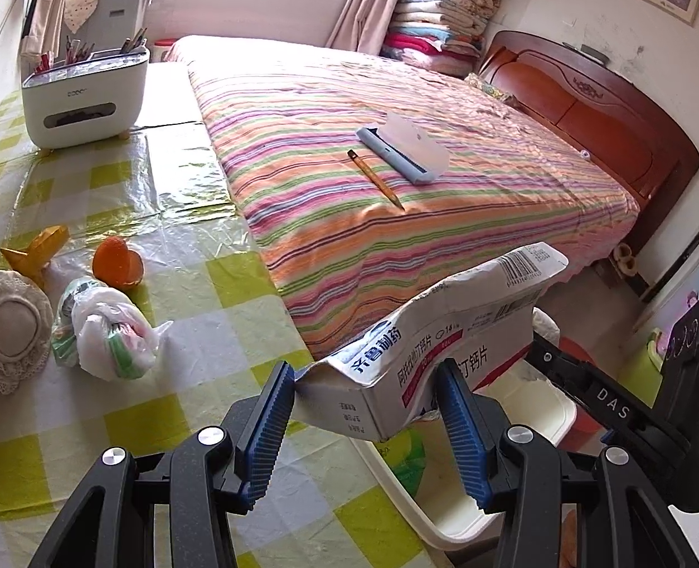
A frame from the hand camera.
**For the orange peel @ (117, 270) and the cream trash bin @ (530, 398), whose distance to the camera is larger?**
cream trash bin

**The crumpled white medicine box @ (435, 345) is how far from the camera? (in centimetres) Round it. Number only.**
12

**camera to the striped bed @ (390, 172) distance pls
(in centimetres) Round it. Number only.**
49

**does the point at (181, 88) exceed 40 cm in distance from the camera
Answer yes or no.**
Yes.

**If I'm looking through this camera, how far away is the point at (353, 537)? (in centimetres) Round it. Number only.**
17

